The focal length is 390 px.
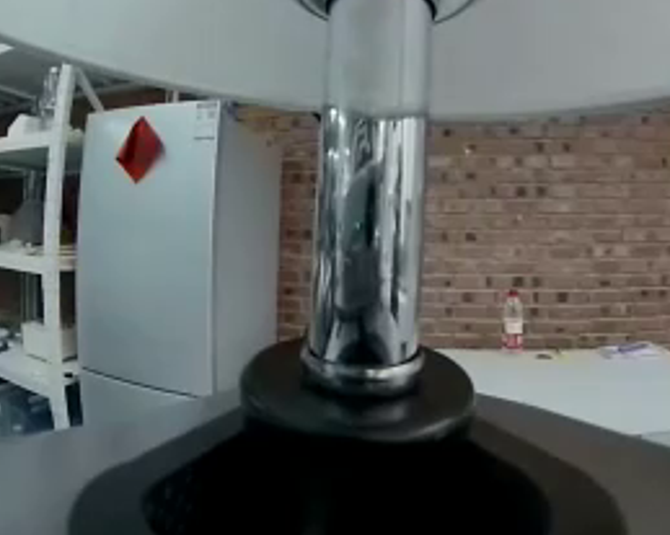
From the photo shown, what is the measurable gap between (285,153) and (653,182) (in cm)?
152.7

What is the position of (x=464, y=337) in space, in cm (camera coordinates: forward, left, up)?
(149.1, -49.7, -28.1)

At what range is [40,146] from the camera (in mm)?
1093

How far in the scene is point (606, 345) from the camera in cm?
136.2

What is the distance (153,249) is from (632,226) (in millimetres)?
1696

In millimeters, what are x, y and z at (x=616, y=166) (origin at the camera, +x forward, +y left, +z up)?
(1285, -1112, 356)

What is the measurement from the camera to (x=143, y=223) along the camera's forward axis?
107.7cm

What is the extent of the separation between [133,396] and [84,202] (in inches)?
24.34

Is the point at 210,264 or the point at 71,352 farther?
the point at 71,352

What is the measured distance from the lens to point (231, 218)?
3.766 feet

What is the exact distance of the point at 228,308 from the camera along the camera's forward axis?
1.181 metres

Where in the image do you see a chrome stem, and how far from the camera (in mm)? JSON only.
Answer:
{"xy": [366, 202], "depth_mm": 58}

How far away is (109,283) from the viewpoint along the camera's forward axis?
1123 mm

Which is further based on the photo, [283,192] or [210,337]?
[283,192]

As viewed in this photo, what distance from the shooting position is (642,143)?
1.247m

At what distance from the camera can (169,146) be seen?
103.6cm

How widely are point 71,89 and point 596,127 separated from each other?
6.353ft

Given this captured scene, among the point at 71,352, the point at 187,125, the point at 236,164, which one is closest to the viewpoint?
the point at 187,125
